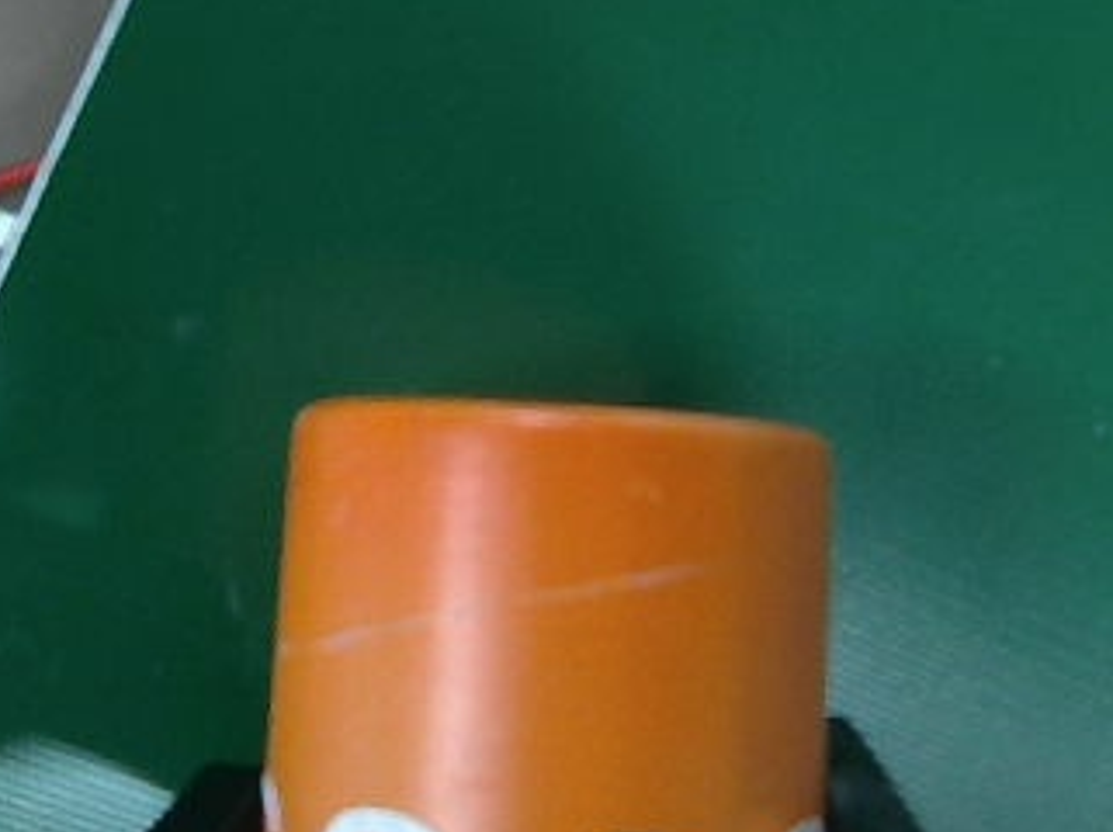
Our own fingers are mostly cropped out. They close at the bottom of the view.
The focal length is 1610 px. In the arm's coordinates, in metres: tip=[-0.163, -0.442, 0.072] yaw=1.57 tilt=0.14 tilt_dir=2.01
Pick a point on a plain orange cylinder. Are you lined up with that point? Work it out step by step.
Plain orange cylinder: pixel (546, 788)
Spot straight below the gripper: (505, 815)
Gap right in the picture ≈ -0.004 m
Gap up in the picture ≈ 0.018 m
Picture right, in the arm's axes = (cos(yaw), sin(yaw)) = (cos(1.57), sin(1.57)) = (0.001, 1.000)
Picture up, in the arm's axes = (-sin(yaw), cos(yaw)) = (-1.000, 0.001)
Move = gap right · picture right + gap up · picture up = -0.004 · (0.001, 1.000) + 0.018 · (-1.000, 0.001) = (-0.018, -0.004) m
Goal = tip + move = (-0.163, -0.442) + (-0.018, -0.004) = (-0.181, -0.446) m
Distance to move = √((-0.018)² + (-0.004)²) = 0.018 m
Lined up (within 0.02 m)? 0.018 < 0.02, so yes
